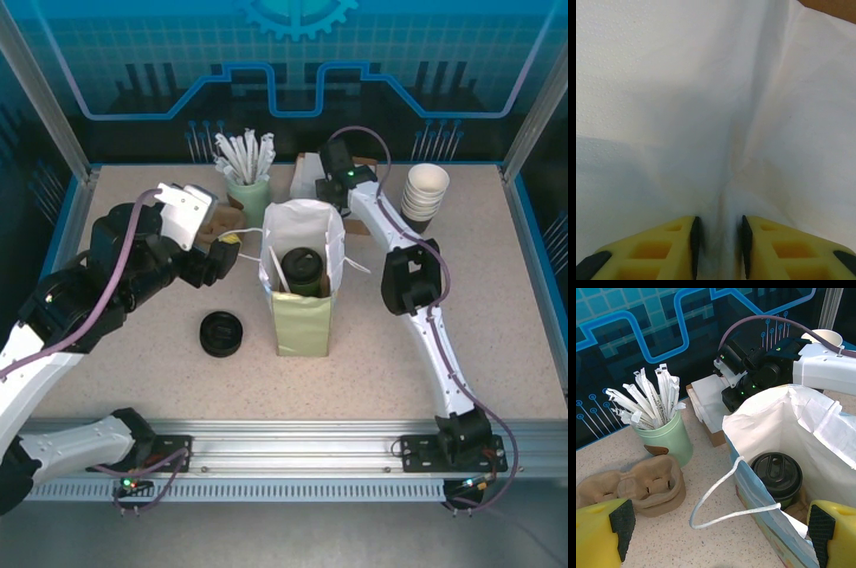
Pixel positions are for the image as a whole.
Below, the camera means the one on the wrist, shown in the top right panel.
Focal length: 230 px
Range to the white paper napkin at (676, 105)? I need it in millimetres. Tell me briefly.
92 mm from the camera.

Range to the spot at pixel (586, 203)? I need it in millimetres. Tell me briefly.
85 mm from the camera.

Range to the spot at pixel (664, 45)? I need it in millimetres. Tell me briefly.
93 mm from the camera.

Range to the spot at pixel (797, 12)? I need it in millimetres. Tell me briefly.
109 mm from the camera.

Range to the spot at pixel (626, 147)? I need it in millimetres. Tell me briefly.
90 mm from the camera.

